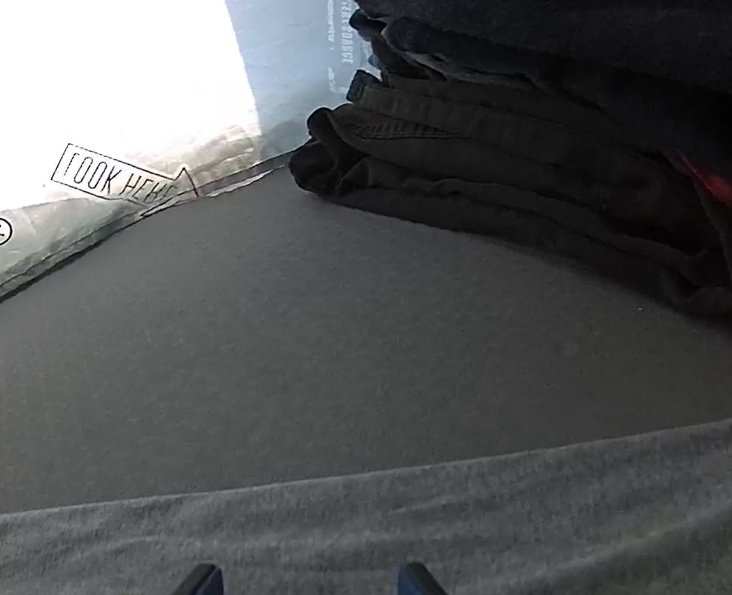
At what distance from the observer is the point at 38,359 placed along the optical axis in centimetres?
35.2

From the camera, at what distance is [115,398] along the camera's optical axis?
0.943 ft

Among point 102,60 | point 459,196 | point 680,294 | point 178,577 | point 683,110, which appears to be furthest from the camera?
point 102,60

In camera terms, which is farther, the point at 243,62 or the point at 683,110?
the point at 243,62

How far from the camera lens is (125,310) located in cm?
37.4

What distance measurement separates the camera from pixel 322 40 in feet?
1.788

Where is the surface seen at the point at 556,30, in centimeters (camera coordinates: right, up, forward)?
(7.2, 10.4, 21.5)

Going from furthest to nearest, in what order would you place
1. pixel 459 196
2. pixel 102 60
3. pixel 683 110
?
pixel 102 60
pixel 459 196
pixel 683 110

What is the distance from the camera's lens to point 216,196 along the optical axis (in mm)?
528

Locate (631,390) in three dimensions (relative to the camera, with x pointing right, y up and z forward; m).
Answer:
(0.098, -0.031, 0.213)

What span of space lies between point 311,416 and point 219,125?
386 millimetres

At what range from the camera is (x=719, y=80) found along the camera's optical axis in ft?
0.580

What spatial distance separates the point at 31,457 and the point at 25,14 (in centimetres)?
37.8

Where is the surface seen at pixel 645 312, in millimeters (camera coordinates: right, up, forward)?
(121, -2, 254)

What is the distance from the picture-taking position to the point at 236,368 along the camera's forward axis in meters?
0.284

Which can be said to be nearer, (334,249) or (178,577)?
(178,577)

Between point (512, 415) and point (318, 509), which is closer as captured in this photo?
point (318, 509)

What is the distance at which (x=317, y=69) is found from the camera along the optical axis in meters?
0.556

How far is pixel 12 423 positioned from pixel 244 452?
6.10 inches

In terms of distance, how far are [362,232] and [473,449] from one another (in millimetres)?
204

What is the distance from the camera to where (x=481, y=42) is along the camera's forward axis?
281mm

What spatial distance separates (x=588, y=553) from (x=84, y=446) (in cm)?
21.9

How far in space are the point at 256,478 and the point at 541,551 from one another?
0.107 m
